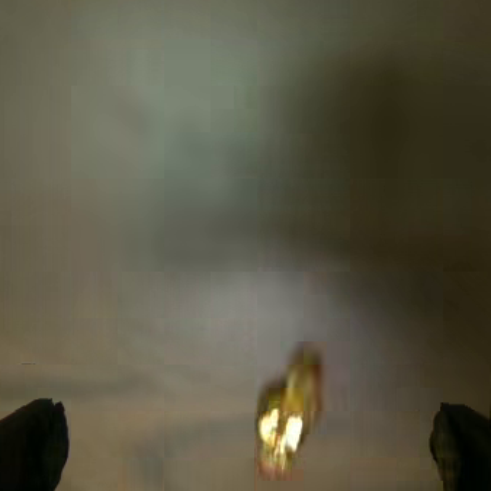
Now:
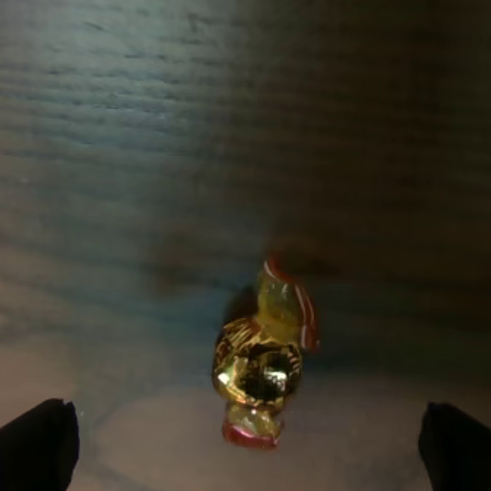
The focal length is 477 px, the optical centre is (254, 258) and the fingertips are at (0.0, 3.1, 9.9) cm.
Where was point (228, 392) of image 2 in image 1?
[261, 434]
